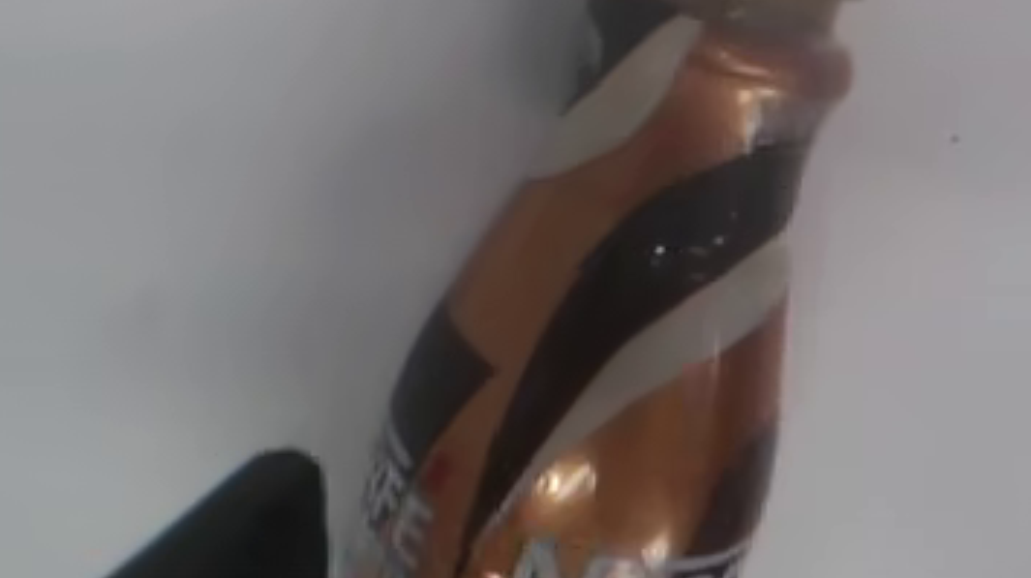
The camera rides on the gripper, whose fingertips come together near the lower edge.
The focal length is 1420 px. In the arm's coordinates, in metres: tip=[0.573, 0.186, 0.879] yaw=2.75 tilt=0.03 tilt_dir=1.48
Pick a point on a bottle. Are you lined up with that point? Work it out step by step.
Bottle: at (596, 518)
Spot straight below the gripper: (699, 214)
Error right in the image ≈ -0.013 m
Error up in the image ≈ -0.038 m
Image right, in the arm's axes = (cos(yaw), sin(yaw)) = (cos(2.75), sin(2.75)) = (-0.924, 0.382)
Image up, in the arm's axes = (-sin(yaw), cos(yaw)) = (-0.382, -0.924)
Move = error right × image right + error up × image up = -0.013 × (-0.924, 0.382) + (-0.038) × (-0.382, -0.924) = (0.027, 0.030) m
Goal = tip + move = (0.573, 0.186) + (0.027, 0.030) = (0.600, 0.216) m
Length of the move = √(0.027² + 0.030²) = 0.040 m
Lined up (within 0.02 m)? 0.040 ≥ 0.02, so no
